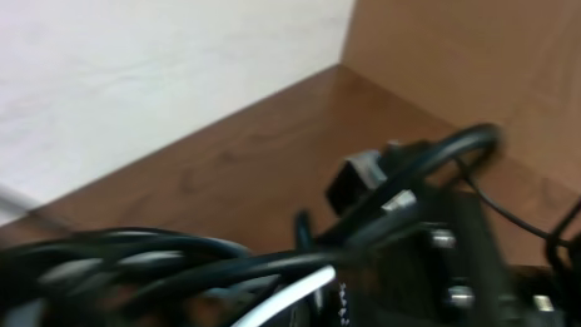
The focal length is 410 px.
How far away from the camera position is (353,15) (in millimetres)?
929

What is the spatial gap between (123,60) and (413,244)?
0.48 m

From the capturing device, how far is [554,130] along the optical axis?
0.77m

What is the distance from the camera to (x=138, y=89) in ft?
1.84

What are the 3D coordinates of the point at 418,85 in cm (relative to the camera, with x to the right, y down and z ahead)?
(29.2, -17.6, 90.2)

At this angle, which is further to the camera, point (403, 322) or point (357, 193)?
point (357, 193)

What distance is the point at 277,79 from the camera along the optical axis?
32.72 inches

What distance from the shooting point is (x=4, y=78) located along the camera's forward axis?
42.1 cm

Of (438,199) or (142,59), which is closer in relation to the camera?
(438,199)

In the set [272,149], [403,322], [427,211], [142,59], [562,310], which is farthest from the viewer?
[272,149]

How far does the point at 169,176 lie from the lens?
618 mm

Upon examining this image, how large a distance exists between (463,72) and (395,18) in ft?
0.62

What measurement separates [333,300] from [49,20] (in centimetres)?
45.3

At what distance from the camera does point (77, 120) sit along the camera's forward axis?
512 mm

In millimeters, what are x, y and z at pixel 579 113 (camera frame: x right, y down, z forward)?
(546, -95, 724)

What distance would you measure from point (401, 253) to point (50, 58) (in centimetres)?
44.3

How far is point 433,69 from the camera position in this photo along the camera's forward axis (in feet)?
2.83

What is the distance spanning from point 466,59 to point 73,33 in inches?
27.51

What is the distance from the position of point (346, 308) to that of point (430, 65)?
0.87 meters

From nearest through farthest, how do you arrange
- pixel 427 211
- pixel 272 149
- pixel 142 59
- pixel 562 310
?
pixel 427 211
pixel 562 310
pixel 142 59
pixel 272 149

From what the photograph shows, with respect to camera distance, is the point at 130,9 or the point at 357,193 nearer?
the point at 357,193

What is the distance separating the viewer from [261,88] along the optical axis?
79.7 cm

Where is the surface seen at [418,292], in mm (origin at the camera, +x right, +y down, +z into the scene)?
(46, 46, 141)
